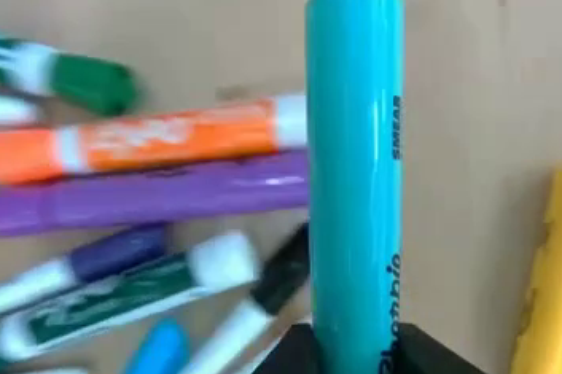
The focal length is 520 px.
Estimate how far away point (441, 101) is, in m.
0.172
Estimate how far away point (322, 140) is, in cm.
9.2
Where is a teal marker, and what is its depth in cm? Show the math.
Position in the image: (354, 171)
Endpoints: (311, 269), (398, 269)
Size in pixels = 398 − 311 = 87 px
Actual size ≈ 1.6 cm
Distance = focal length × actual size ÷ size in pixels = 520 × 1.6 ÷ 87 = 9.6 cm
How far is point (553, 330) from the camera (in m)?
0.162
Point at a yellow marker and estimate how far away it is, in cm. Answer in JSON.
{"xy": [559, 284], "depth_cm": 16.1}
